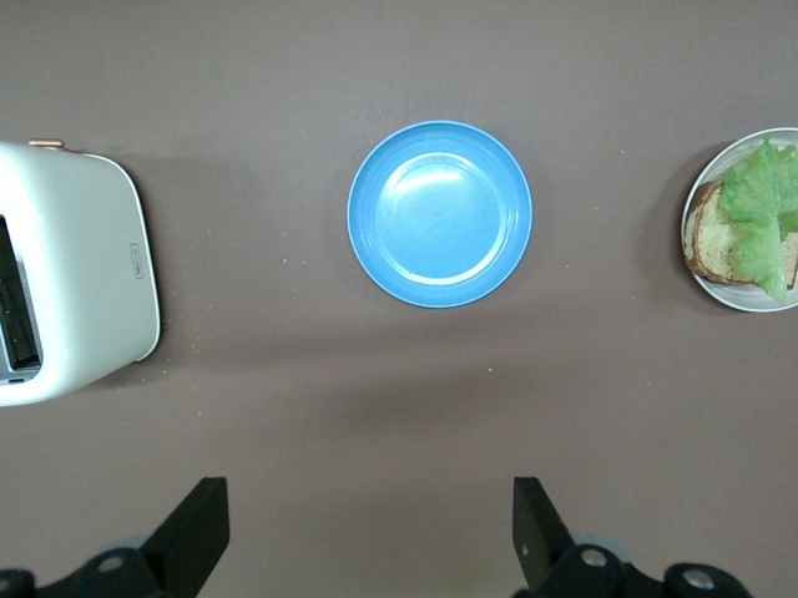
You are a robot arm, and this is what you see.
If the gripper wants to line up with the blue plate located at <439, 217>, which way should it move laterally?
right
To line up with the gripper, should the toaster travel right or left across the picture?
right
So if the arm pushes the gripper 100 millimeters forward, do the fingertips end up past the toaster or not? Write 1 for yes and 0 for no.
0
